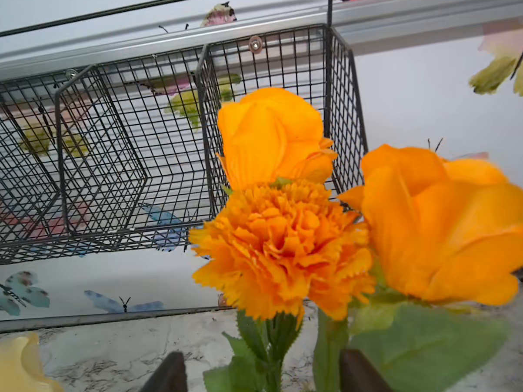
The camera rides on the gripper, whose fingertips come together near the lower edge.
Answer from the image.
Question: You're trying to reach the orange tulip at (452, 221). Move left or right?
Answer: It's right for the orange tulip at (452, 221).

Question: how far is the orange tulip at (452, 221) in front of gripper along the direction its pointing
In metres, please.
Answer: I'd say 0.020 m.

